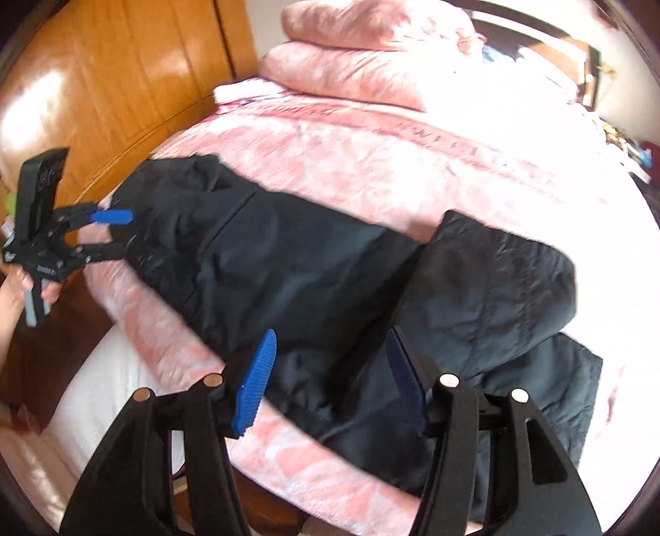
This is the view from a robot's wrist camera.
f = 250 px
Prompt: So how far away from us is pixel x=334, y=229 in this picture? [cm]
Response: I'd say 25.4 centimeters.

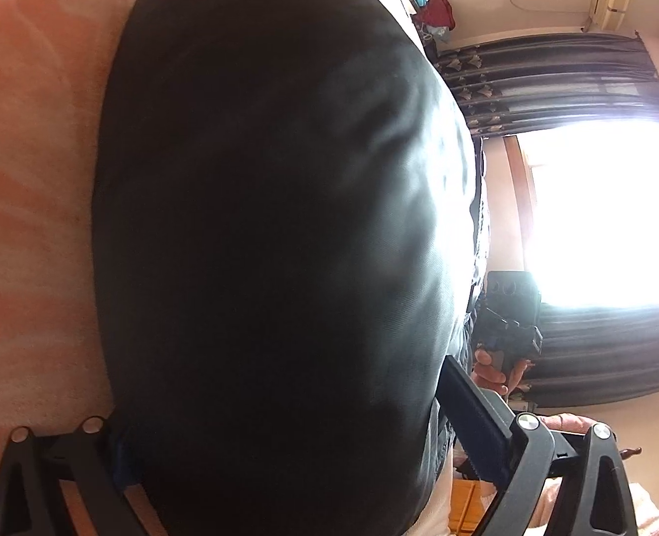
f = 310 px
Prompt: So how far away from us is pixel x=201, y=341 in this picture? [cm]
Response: I'd say 6.3 centimeters.

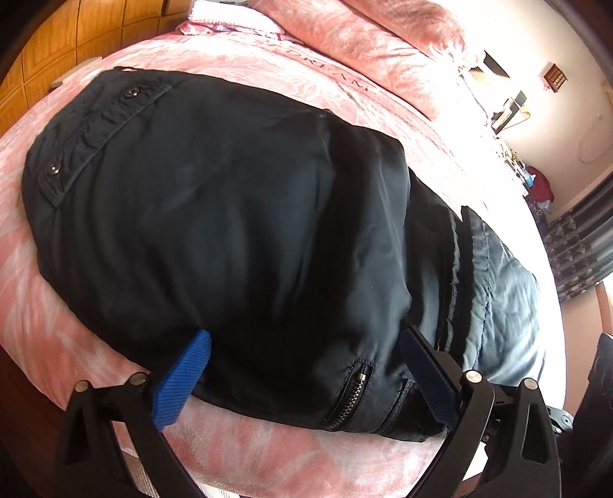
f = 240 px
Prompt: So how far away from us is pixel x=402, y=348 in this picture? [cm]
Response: I'd say 10.3 centimeters.

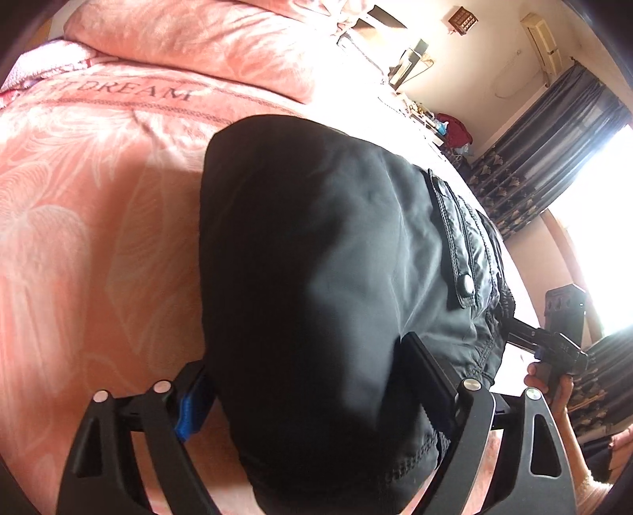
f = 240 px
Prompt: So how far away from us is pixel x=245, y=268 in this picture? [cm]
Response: I'd say 9.4 centimeters.

